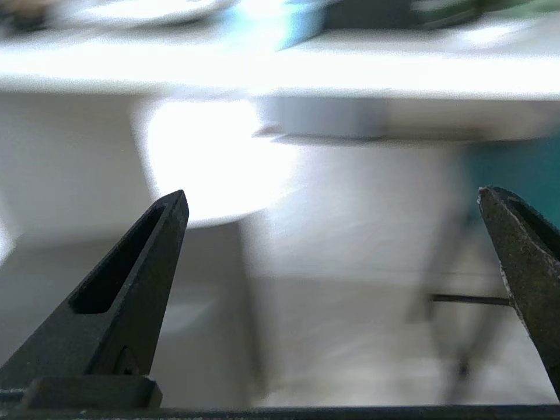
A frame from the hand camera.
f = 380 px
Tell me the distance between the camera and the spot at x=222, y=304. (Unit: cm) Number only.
51.8
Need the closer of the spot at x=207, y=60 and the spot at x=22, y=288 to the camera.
spot at x=207, y=60
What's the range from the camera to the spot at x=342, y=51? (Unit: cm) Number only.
50.0
